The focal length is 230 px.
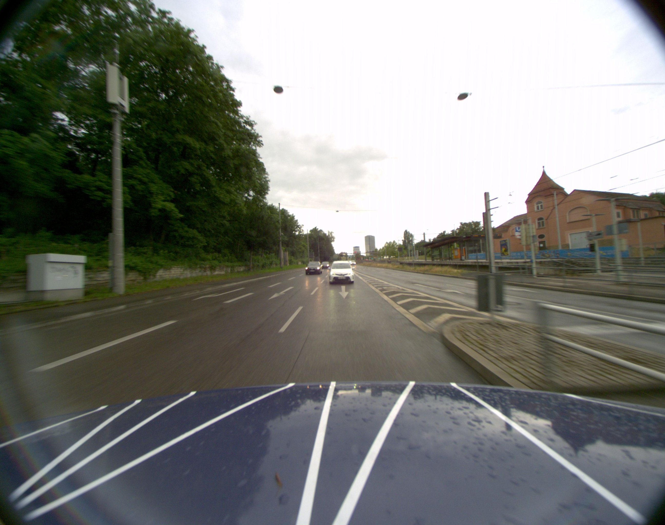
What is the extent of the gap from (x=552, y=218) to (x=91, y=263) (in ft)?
221

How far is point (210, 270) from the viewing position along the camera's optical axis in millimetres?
21917

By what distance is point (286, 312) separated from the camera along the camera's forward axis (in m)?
7.99

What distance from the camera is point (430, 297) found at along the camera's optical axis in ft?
33.9

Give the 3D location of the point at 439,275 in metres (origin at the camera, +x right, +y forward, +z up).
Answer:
(9.91, 21.98, -0.94)

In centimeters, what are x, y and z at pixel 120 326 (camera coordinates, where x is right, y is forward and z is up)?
(-608, 664, -175)

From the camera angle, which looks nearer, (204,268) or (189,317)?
(189,317)

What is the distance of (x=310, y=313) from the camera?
773 cm

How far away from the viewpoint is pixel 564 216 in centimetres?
4547

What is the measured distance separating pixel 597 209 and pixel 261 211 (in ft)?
186

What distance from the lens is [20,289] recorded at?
9126 mm

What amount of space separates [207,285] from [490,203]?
906 inches

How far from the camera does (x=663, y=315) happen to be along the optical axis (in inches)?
257

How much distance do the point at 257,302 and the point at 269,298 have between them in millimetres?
1294

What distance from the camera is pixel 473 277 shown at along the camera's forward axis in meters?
17.2

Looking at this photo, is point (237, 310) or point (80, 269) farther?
point (80, 269)

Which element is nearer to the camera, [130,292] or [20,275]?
[20,275]

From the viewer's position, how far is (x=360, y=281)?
707 inches

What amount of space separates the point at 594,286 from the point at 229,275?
85.2 ft

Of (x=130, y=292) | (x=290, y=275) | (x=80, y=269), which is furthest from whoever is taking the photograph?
(x=290, y=275)

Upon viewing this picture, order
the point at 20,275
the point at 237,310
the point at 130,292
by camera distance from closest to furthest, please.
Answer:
the point at 237,310 < the point at 20,275 < the point at 130,292

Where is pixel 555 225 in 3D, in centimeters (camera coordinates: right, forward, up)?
(4456, 4684, 801)

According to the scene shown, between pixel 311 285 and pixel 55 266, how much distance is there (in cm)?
1194
